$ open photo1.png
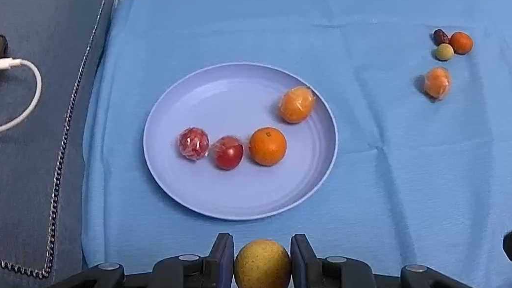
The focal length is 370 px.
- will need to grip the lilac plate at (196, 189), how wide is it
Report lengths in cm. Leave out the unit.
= 20.1
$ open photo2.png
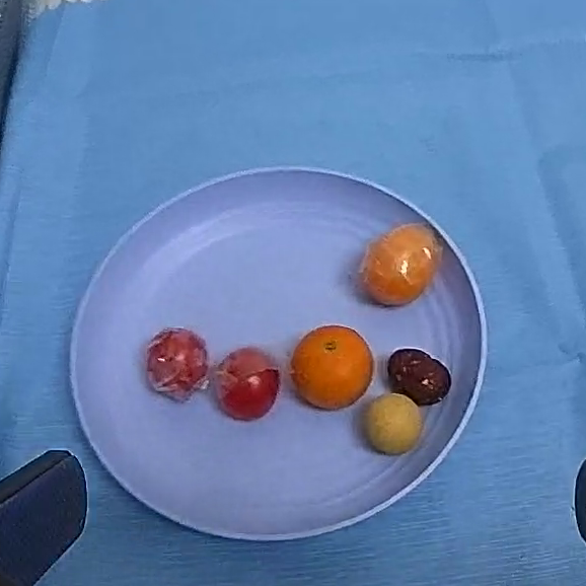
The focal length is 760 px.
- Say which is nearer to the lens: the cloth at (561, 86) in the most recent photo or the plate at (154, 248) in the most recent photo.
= plate
